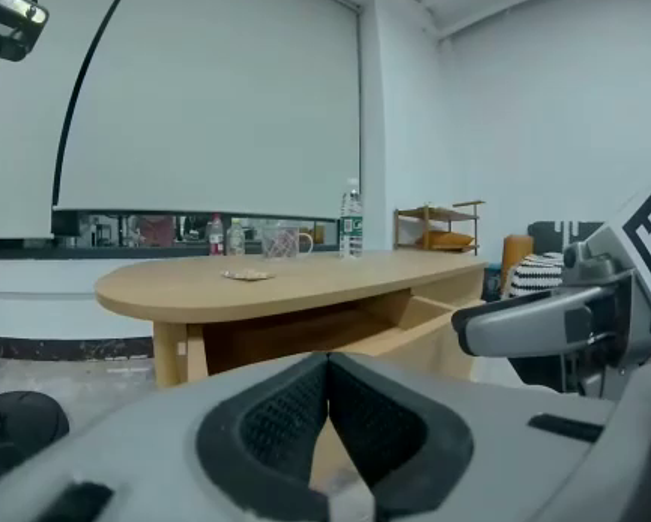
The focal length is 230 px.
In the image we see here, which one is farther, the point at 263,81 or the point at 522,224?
the point at 522,224

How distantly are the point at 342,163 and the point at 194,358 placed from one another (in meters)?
1.474

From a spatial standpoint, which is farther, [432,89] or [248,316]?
[432,89]

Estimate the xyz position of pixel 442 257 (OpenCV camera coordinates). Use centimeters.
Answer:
(36.6, -0.6, 66.3)

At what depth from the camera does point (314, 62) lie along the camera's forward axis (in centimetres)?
122.1

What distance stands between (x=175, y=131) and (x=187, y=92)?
0.227 m

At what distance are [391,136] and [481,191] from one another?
105.6cm

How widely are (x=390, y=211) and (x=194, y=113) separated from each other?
1.265 meters

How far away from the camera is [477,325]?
4.85 inches

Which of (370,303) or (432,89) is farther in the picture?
(432,89)

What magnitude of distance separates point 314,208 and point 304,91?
30.35 inches

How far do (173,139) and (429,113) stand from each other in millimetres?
1895

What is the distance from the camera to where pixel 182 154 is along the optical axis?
914 mm

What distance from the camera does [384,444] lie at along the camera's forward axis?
0.071m

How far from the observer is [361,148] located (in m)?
1.524

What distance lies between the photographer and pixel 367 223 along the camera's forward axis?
1.549 m

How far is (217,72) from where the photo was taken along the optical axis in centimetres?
91.8

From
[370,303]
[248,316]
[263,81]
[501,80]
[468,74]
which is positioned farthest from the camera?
[468,74]

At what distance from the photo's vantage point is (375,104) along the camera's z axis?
1378mm

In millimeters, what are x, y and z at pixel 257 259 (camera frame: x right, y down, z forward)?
(-172, -3, 562)

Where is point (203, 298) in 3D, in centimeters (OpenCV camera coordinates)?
(-12.8, 4.1, 22.2)

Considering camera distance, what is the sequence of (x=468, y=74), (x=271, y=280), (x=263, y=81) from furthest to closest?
(x=468, y=74), (x=263, y=81), (x=271, y=280)

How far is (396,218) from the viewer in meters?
1.433
